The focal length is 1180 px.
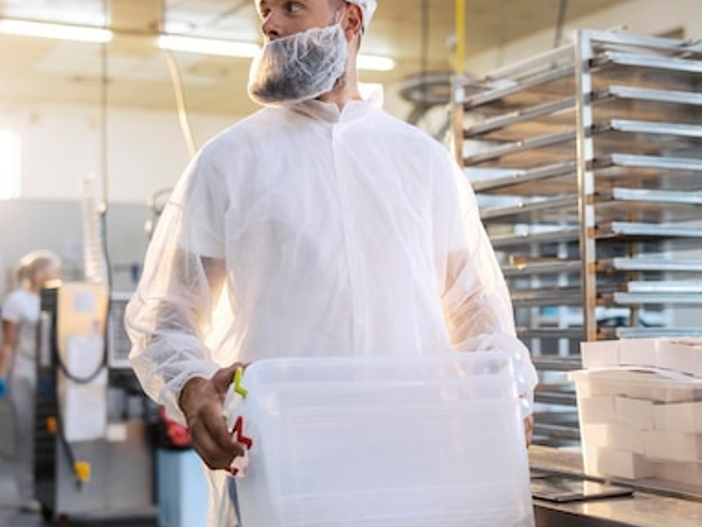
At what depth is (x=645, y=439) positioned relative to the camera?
6.39ft

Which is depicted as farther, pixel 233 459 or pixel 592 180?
pixel 592 180

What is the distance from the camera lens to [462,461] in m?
1.62

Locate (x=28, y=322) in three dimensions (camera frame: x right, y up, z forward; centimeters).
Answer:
(-211, -39, 772)

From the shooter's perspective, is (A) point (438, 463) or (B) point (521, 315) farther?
(B) point (521, 315)

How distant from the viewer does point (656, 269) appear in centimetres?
247

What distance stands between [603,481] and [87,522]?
5135 millimetres

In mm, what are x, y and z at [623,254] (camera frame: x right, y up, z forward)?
(655, 22, 2846)

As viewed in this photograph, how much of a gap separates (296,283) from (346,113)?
1.09 ft

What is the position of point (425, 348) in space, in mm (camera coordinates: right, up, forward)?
(122, -139, 1939)

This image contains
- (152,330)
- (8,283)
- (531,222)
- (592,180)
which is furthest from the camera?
(8,283)

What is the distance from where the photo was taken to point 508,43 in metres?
11.0

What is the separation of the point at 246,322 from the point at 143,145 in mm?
12384

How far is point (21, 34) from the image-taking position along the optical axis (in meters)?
10.4

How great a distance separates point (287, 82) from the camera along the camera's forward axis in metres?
1.93

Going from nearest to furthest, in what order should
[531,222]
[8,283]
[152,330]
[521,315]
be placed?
[152,330] < [531,222] < [521,315] < [8,283]

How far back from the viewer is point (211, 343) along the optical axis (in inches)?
79.5

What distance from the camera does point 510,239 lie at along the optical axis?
9.16 ft

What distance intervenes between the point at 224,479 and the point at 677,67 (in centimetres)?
131

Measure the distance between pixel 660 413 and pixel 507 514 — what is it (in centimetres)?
40

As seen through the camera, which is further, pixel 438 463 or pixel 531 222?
pixel 531 222

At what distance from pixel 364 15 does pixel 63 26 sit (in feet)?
28.4

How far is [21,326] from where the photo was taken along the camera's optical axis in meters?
7.76
